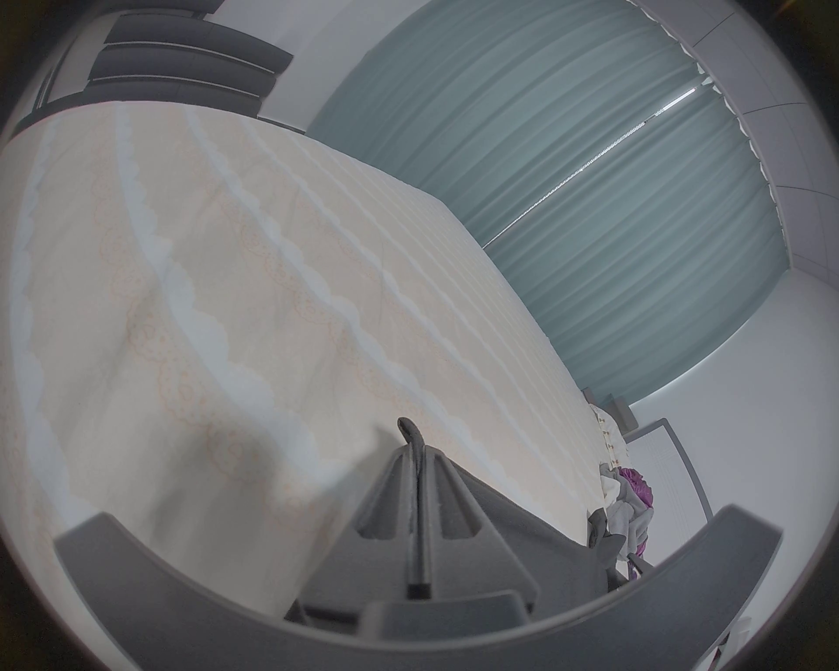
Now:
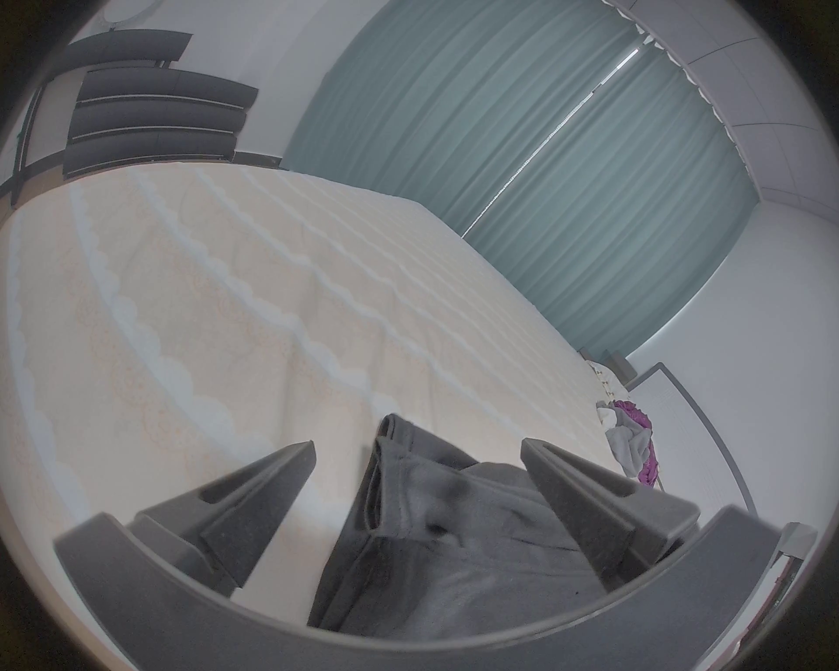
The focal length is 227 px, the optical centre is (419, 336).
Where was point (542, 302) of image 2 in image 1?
[554, 332]
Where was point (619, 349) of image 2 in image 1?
[624, 395]
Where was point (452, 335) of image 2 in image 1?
[448, 419]
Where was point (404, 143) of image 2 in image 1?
[436, 135]
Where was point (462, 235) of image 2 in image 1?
[483, 246]
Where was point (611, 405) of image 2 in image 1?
[616, 473]
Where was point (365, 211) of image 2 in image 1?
[362, 187]
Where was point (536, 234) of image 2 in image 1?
[562, 259]
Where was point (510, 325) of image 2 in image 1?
[528, 372]
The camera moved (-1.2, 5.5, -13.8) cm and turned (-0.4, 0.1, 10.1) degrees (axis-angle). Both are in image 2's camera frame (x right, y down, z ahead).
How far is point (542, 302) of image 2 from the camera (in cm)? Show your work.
Same point in image 1: (554, 332)
Lens distortion: too large to triangulate
Estimated depth ≈ 149.4 cm
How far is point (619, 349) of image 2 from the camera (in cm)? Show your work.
Same point in image 1: (624, 395)
Lens distortion: too large to triangulate
Estimated depth ≈ 152.8 cm
